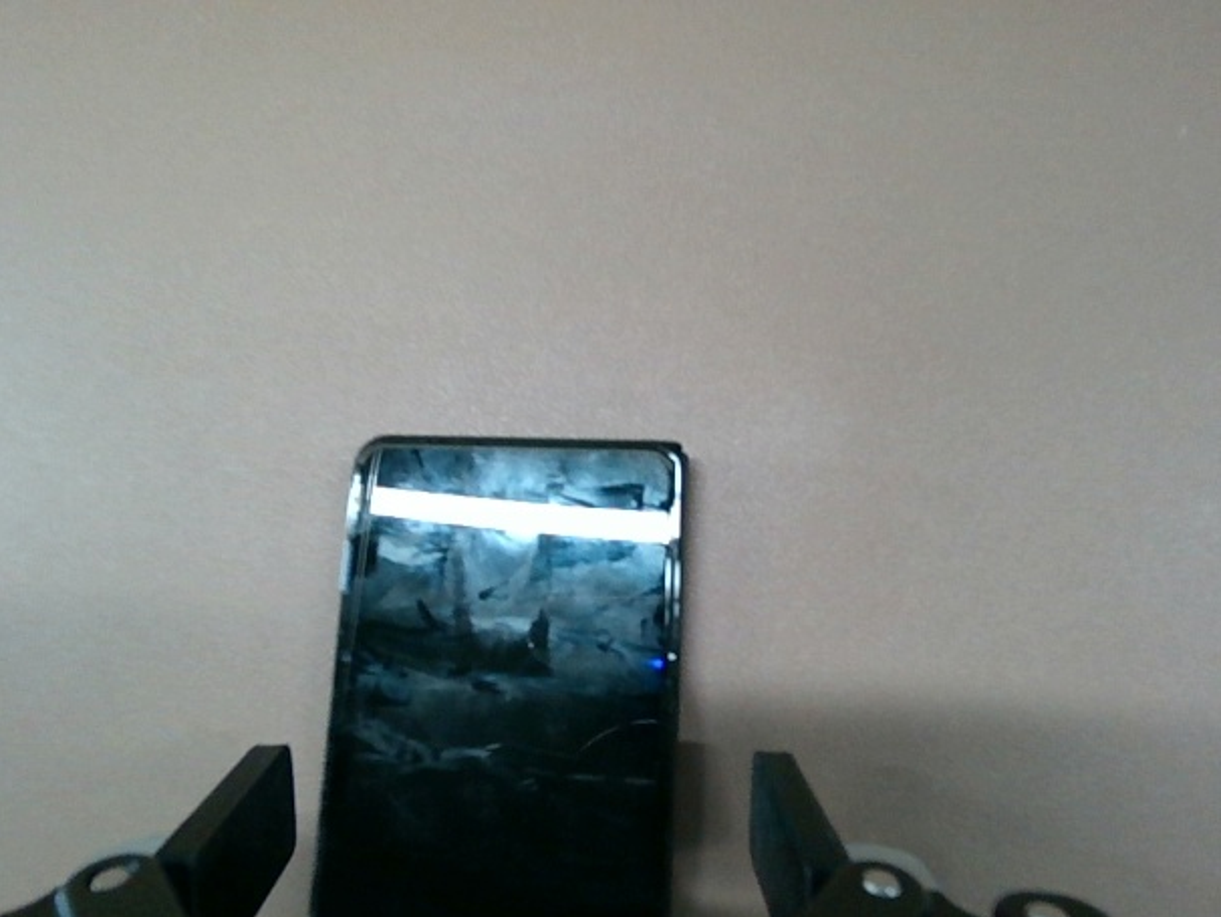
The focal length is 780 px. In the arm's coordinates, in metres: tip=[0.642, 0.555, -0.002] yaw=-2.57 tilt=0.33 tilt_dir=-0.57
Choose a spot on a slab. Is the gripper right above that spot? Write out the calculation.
Slab: pixel (506, 688)
Going straight down, the gripper lands at: (530, 770)
Error right in the picture ≈ -0.003 m
Error up in the picture ≈ 0.017 m
Picture right, in the arm's axes = (cos(yaw), sin(yaw)) = (cos(-2.57), sin(-2.57)) = (-0.841, -0.541)
Picture up, in the arm's axes = (-sin(yaw), cos(yaw)) = (0.541, -0.841)
Move = error right × picture right + error up × picture up = -0.003 × (-0.841, -0.541) + 0.017 × (0.541, -0.841) = (0.012, -0.013) m
Goal = tip + move = (0.642, 0.555) + (0.012, -0.013) = (0.654, 0.542) m
Distance to move = √(0.012² + (-0.013)²) = 0.018 m
Lined up (within 0.02 m)? 0.018 < 0.02, so yes
